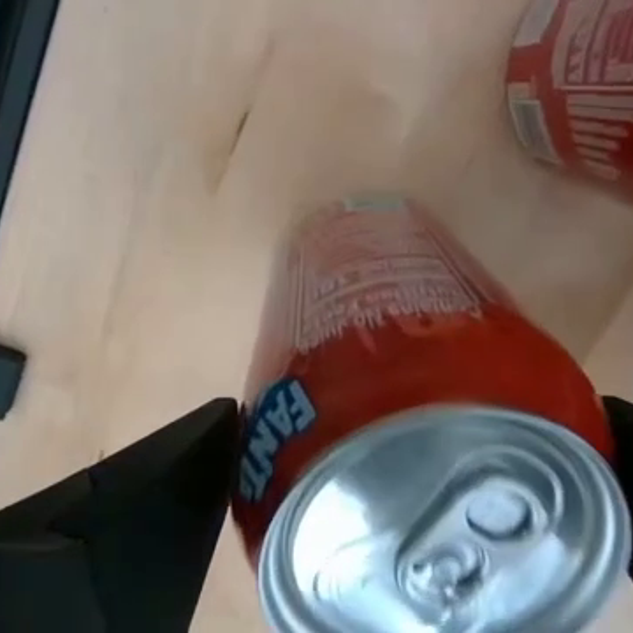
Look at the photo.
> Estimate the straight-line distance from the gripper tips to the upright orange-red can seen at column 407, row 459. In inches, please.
1.5
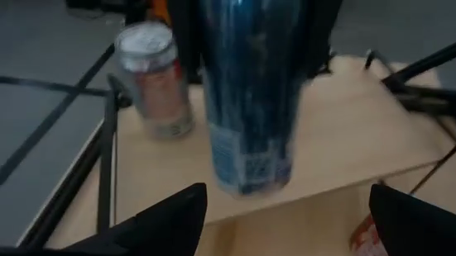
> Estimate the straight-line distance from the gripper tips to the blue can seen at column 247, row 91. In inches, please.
2.0
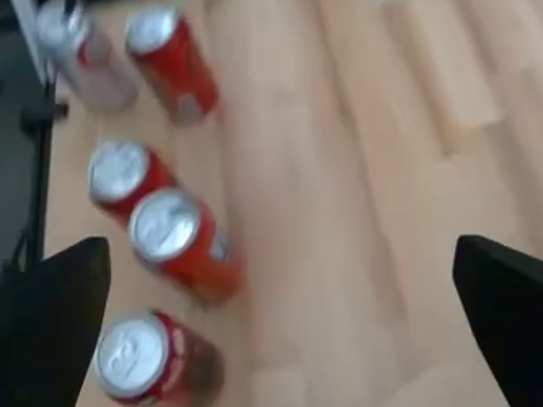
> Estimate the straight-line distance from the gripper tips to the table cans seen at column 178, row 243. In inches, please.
10.7
